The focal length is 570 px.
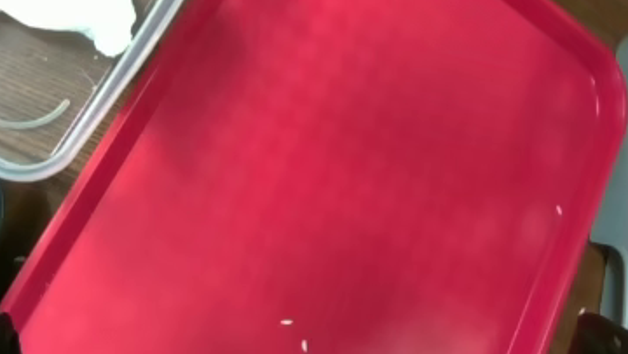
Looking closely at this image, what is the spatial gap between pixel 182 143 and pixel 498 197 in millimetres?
211

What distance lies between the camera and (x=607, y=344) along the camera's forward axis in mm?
87

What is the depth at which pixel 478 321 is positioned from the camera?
37.2 centimetres

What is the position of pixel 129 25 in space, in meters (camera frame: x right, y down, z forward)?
(-0.087, -0.072, 0.261)

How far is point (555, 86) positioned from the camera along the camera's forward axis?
1.332 ft

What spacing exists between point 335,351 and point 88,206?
0.16 meters

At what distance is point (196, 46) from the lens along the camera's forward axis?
0.31m

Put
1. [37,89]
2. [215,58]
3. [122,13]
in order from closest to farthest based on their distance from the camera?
[122,13], [37,89], [215,58]

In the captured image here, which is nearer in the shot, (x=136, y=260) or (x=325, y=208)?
(x=136, y=260)

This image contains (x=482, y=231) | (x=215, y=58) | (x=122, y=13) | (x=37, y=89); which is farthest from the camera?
(x=482, y=231)

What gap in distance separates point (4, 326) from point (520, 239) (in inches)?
13.85

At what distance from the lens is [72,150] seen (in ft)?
0.89

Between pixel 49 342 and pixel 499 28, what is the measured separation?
336 millimetres

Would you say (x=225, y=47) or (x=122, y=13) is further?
(x=225, y=47)

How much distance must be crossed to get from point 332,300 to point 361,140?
9.7cm

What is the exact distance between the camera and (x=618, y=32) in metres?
0.44

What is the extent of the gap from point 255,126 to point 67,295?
0.432 feet

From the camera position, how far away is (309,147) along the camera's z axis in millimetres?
333

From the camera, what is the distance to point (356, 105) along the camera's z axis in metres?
0.35

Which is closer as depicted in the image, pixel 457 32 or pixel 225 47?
pixel 225 47

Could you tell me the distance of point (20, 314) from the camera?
26.7cm

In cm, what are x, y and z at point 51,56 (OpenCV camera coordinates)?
(-13.5, -6.2, 28.4)

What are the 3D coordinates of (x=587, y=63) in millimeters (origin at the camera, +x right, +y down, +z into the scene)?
(200, -83, 413)
